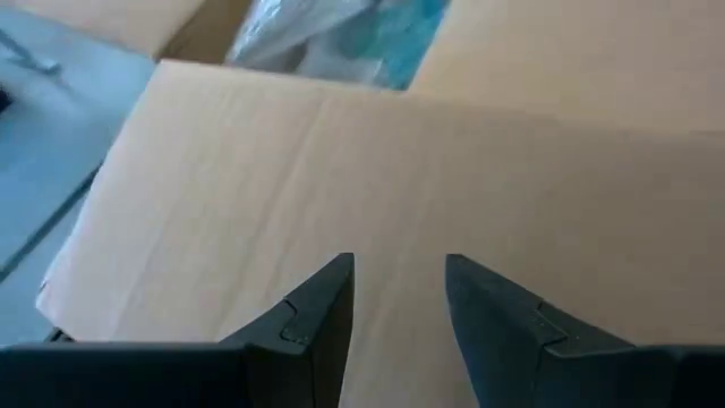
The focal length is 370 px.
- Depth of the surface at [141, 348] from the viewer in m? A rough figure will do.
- 0.03 m.
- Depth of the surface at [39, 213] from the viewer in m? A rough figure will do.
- 1.59 m.
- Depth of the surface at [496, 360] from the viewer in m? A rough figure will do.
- 0.07 m.
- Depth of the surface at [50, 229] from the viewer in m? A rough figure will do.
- 1.53 m.
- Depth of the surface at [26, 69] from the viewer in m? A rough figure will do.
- 2.24 m.
